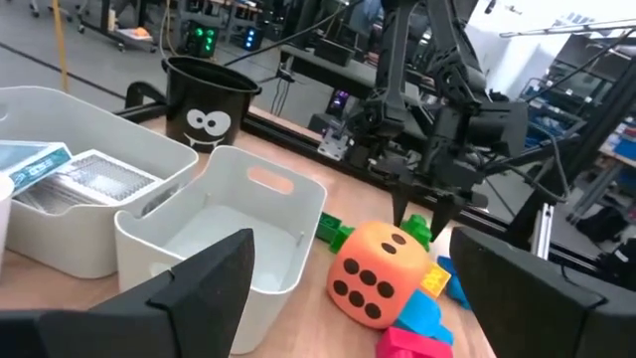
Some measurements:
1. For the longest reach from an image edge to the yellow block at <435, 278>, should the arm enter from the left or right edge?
left
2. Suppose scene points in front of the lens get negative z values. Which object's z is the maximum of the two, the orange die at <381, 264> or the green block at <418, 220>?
the orange die
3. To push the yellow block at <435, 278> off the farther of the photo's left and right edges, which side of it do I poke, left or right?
right
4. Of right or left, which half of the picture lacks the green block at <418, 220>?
left
